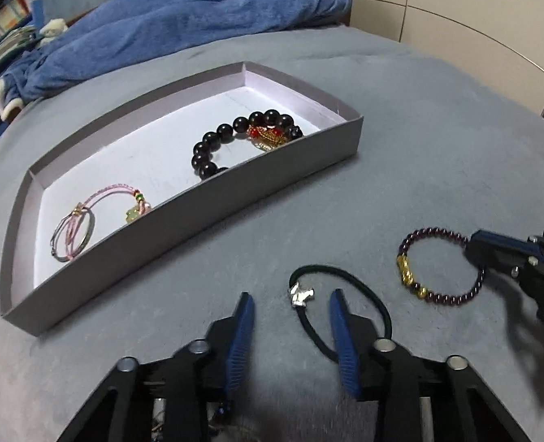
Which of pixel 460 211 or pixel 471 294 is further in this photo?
pixel 460 211

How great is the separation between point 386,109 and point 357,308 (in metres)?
0.247

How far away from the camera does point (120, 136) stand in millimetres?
236

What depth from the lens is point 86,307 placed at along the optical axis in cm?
12.0

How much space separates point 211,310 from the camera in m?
0.120

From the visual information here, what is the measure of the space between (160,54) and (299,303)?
89.4cm

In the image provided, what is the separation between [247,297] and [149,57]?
0.886 m

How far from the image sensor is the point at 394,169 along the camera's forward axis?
183 millimetres

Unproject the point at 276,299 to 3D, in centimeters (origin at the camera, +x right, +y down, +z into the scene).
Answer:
(0.2, 4.0, 12.3)

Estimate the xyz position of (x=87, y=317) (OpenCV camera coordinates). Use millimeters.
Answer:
(-116, 57, 116)

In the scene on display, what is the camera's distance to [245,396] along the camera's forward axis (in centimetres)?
9.2

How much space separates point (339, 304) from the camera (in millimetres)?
103

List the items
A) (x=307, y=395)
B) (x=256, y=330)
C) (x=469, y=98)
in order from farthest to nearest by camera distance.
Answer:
(x=469, y=98)
(x=256, y=330)
(x=307, y=395)

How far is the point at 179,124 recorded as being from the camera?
238mm

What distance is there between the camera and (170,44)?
0.639 meters

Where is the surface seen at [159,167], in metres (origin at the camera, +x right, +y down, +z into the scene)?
(-0.096, -0.046, 0.195)

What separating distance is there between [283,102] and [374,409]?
0.270 meters

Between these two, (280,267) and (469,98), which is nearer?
(280,267)

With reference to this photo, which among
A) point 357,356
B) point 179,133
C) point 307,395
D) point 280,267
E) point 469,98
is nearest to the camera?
point 357,356

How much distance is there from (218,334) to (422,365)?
0.073 meters

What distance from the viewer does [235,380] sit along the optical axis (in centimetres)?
7.0

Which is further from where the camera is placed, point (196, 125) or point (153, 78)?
point (153, 78)

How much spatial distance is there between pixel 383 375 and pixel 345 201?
12.1cm
